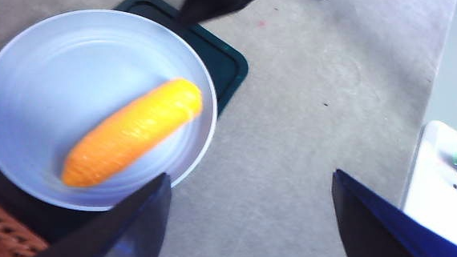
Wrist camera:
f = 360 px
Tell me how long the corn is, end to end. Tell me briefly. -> Looks like 14.5 cm.
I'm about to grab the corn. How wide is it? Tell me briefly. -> Roughly 4.6 cm.
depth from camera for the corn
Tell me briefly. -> 32.4 cm.
